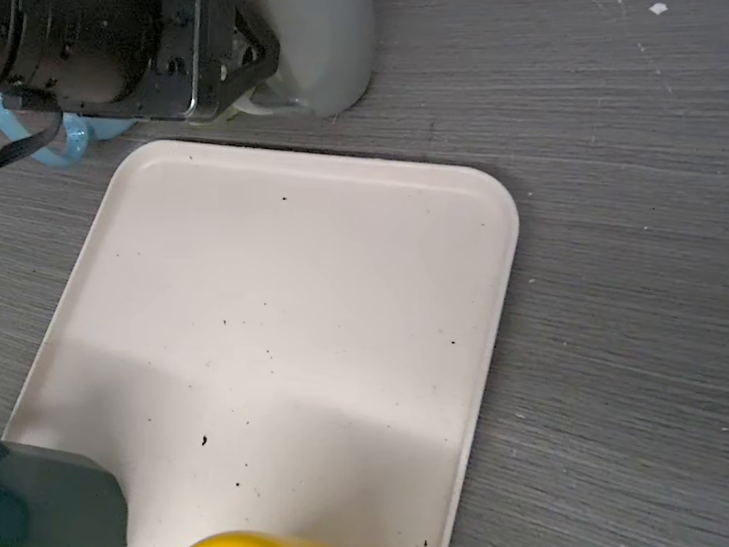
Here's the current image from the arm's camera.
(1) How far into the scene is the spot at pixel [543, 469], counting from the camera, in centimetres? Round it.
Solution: 28 cm.
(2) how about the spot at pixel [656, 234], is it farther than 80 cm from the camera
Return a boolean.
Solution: False
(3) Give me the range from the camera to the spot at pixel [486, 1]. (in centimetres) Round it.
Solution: 39 cm.
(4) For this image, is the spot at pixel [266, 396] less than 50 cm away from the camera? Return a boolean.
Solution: True
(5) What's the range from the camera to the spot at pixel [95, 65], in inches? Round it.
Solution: 8 in.
